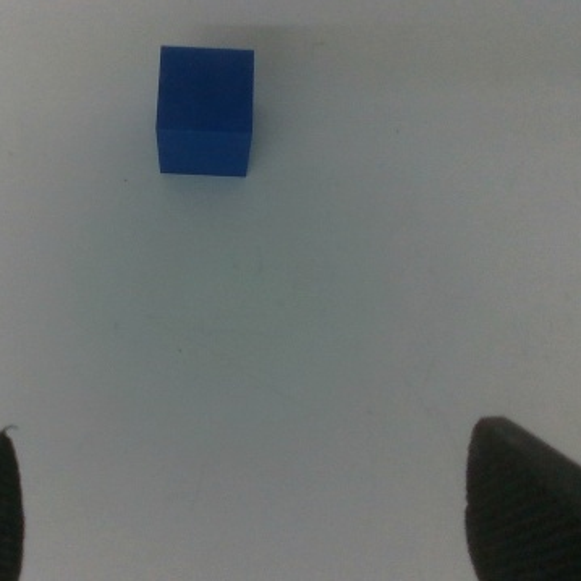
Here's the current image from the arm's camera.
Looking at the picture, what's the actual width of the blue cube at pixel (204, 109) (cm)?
4.8cm
